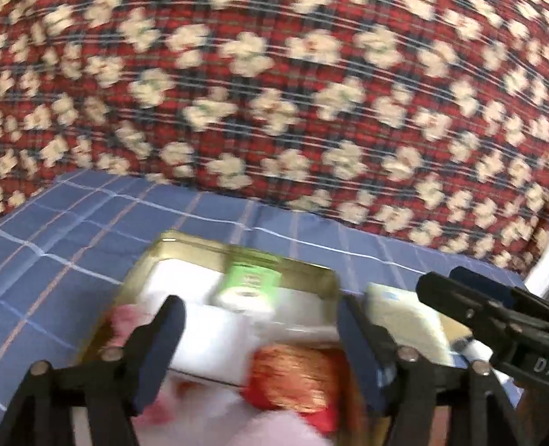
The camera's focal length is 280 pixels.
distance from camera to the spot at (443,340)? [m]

0.218 metres

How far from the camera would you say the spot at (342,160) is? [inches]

17.5 inches

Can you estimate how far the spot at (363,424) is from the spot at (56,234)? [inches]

15.7 inches

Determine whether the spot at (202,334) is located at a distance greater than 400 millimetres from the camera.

No

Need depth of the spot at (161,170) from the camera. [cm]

47.2 centimetres

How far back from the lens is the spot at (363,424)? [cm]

14.2 centimetres

